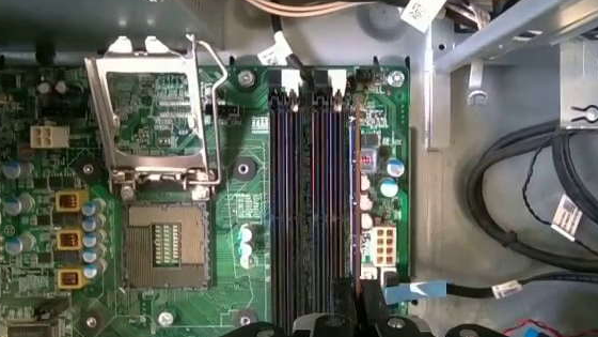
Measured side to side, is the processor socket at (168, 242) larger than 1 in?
yes
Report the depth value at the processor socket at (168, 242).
about 204 mm
